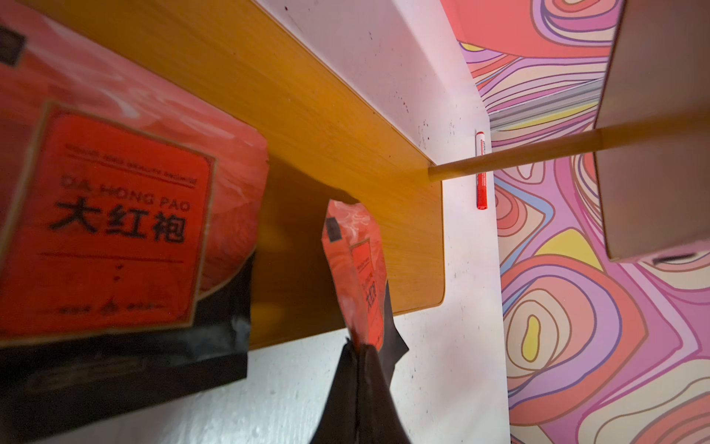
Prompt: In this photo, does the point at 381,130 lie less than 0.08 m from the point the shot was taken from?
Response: Nope

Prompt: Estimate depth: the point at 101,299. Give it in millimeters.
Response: 61 mm or so.

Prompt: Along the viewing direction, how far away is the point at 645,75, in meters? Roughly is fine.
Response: 0.11 m or so.

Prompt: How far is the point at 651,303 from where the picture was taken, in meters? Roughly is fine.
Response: Somewhere near 0.46 m.

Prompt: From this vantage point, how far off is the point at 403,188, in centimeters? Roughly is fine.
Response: Approximately 20 cm.

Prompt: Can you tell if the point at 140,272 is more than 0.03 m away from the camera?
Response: Yep

